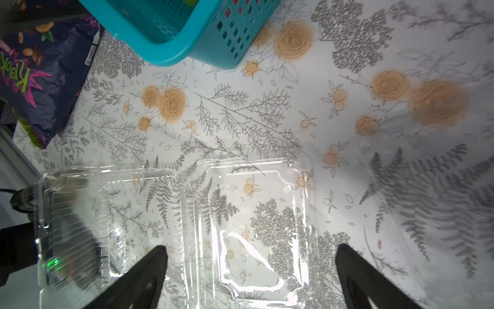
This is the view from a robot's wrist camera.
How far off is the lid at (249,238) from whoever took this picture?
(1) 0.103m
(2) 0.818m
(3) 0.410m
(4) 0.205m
(4)
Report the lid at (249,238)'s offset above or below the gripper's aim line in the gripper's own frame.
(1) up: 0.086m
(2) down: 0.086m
(2)
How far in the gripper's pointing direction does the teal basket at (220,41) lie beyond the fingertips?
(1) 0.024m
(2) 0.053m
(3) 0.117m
(3)
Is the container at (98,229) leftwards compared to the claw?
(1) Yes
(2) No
(1)
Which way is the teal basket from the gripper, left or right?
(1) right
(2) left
(2)
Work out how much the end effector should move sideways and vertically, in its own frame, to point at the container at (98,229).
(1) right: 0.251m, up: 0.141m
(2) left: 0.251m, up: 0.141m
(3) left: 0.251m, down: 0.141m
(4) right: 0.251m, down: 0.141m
(3)
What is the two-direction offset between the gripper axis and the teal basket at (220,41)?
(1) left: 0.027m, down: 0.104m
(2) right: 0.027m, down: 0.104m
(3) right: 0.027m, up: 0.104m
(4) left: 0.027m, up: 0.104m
(4)
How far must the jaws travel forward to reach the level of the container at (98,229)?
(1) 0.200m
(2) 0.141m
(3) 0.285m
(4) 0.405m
(2)
